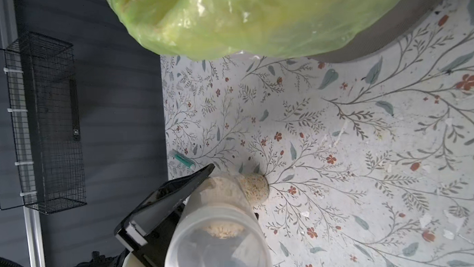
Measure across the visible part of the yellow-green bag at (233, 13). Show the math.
Actual size ≈ 20.1 cm
Endpoints: (116, 13), (384, 13)
Size in the image = 384 - 116 = 268 px
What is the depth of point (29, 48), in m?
0.568
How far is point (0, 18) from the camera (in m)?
0.540
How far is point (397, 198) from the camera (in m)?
0.295
